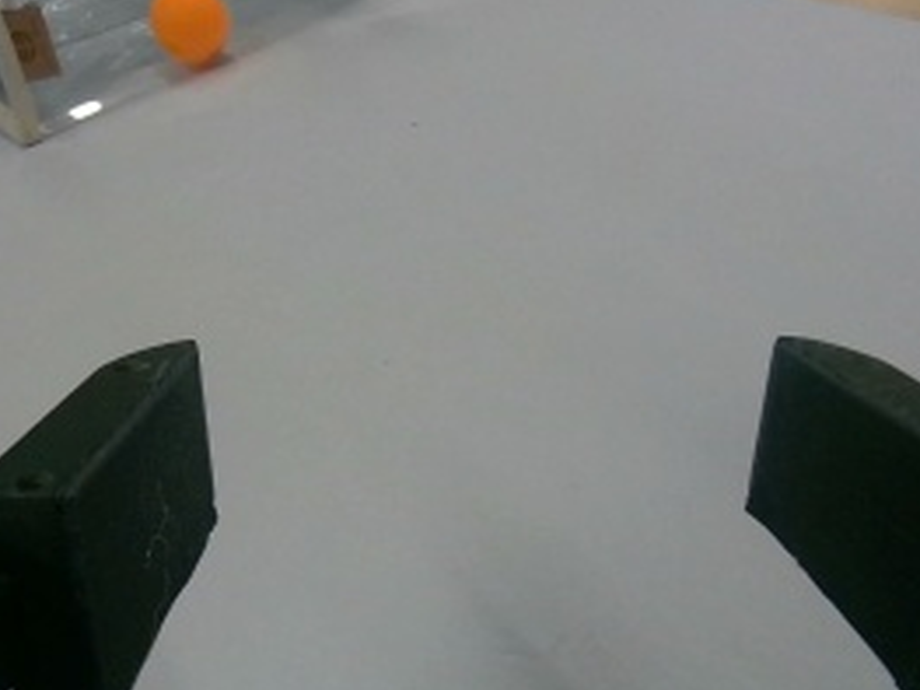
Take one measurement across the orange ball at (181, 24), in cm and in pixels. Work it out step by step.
Real size: about 4.0 cm
Edge pixels: (152, 24), (229, 24)
Size in pixels = 229 - 152 = 77 px
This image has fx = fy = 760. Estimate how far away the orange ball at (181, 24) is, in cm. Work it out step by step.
Distance from the camera = focal length * real size / size in pixels = 760 * 4.0 / 77 = 39.5 cm
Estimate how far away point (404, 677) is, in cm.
16.4
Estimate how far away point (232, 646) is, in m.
0.17
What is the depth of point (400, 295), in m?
0.26
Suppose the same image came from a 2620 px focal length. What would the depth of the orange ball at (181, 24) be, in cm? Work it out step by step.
Distance from the camera = focal length * real size / size in pixels = 2620 * 4.0 / 77 = 136.1 cm
